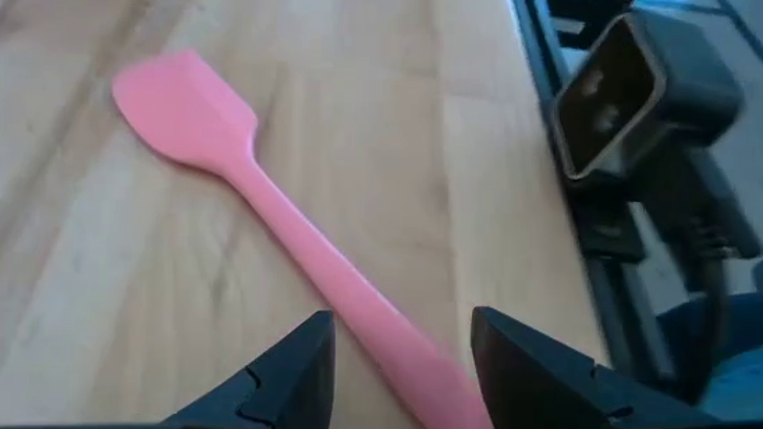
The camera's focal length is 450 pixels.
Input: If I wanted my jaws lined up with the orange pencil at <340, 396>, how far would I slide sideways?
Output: There isn't an orange pencil in this view.
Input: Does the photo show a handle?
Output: yes
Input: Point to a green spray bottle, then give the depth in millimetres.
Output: I'd need a view that shows the green spray bottle, and this one doesn't.
